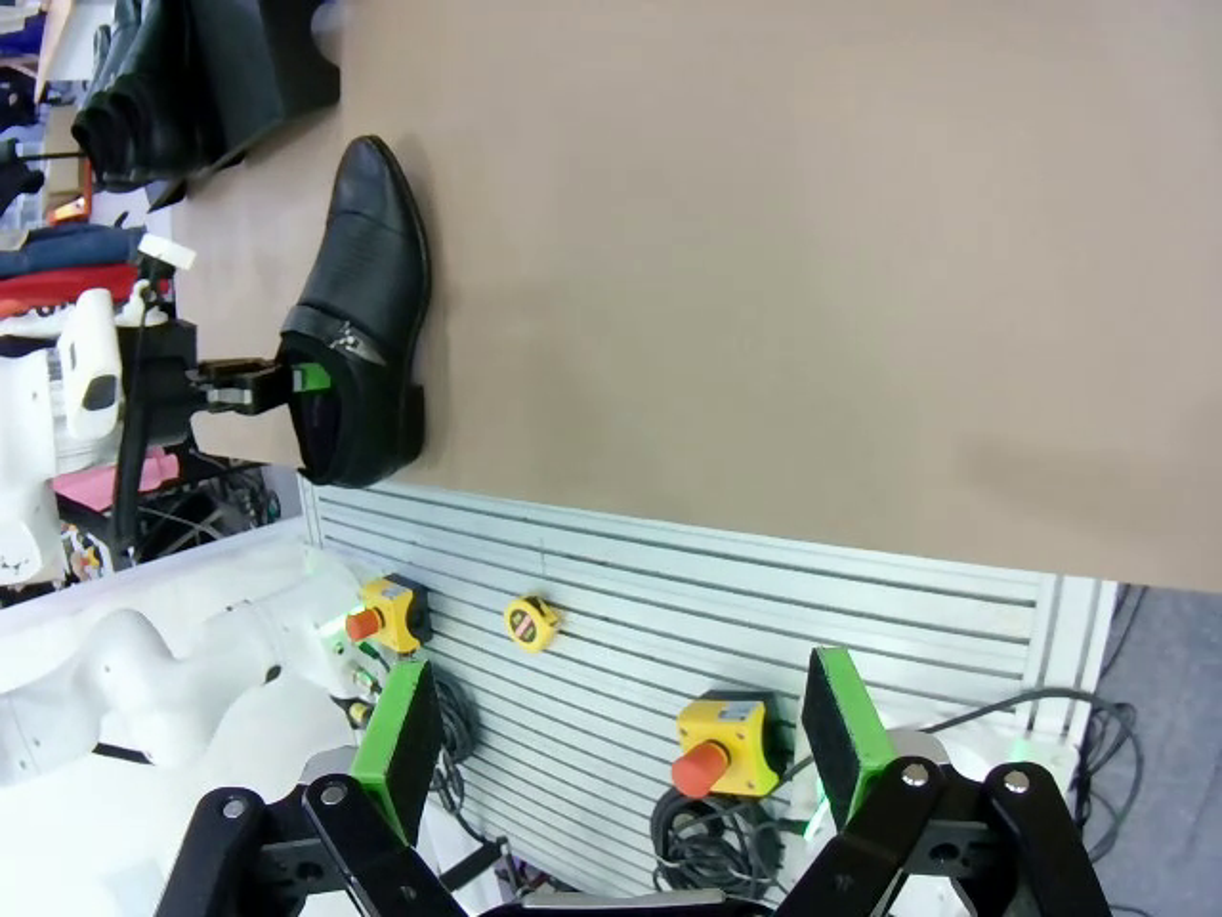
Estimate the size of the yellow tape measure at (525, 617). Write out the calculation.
True size ≈ 5.9 cm
Edges: (511, 603), (549, 641)
Size in the image = √((549 - 511)² + (641 - 603)²) = 54 px
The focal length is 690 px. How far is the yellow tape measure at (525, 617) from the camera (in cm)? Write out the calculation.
Distance from the camera = focal length · true size / size in the image = 690 · 5.9 / 54 = 75.4 cm
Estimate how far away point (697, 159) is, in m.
0.370
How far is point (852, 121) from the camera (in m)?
0.312
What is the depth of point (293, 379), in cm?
48.8
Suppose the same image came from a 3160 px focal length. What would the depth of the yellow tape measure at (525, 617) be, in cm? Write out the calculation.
Distance from the camera = focal length · true size / size in the image = 3160 · 5.9 / 54 = 345.3 cm
